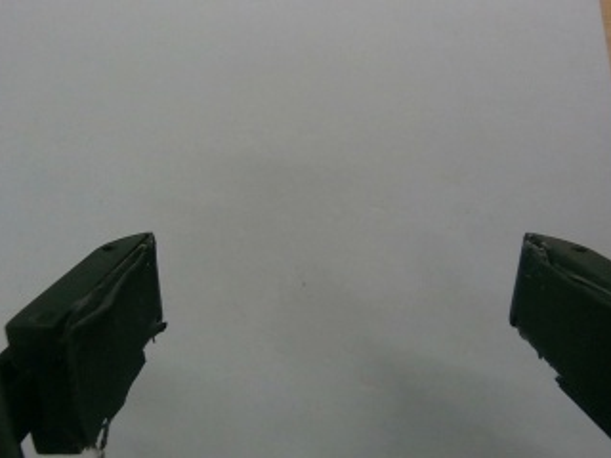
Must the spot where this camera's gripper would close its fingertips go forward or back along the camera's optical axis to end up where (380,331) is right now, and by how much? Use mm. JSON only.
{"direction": "forward", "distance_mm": 34}

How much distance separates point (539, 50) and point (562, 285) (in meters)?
0.206

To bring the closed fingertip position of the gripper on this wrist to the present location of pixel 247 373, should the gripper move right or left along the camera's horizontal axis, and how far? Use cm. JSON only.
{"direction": "left", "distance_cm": 2.7}

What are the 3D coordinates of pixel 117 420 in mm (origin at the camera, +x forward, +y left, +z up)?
(129, 59, -60)

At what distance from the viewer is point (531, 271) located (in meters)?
0.087

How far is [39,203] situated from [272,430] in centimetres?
13.4

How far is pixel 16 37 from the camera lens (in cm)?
23.8

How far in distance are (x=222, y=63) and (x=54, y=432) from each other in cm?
20.2

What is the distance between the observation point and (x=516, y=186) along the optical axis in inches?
7.11

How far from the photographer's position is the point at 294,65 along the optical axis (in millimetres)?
224

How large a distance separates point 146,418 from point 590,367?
0.121 m

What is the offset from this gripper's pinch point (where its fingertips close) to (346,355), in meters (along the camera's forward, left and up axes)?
(0.030, -0.007, -0.037)

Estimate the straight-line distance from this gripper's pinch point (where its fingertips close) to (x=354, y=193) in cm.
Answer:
7.0

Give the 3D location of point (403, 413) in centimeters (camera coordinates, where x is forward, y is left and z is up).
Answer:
(13.3, -3.1, -5.9)

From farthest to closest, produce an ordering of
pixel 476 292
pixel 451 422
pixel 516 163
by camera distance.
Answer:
1. pixel 516 163
2. pixel 476 292
3. pixel 451 422

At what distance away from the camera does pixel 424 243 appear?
166 mm

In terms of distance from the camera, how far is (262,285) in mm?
155

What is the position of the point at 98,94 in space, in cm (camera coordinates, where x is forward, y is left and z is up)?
(21.1, 10.7, 6.9)

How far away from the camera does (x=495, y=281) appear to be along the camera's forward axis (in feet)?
0.516

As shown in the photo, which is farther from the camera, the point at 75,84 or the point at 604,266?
the point at 75,84

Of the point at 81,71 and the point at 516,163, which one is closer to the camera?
the point at 516,163

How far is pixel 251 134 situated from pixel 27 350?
5.92 inches

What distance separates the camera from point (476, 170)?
0.185m

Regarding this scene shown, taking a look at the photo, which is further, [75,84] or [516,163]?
[75,84]

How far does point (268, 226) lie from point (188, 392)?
6.9 centimetres

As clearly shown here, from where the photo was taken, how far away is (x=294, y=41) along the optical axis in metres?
0.237

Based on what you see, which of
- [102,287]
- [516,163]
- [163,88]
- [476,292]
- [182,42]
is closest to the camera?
[102,287]
